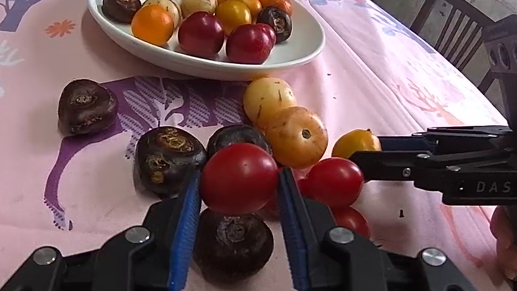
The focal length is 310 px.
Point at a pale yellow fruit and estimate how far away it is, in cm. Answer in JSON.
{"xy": [268, 95], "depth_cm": 22.4}
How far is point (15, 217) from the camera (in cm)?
12.6
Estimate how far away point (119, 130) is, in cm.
19.9
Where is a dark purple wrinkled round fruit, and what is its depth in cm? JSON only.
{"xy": [87, 106], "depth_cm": 18.0}
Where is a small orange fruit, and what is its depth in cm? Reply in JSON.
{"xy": [151, 24], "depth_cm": 24.6}
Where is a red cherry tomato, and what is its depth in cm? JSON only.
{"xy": [241, 177], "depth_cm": 11.3}
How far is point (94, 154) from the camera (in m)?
0.178
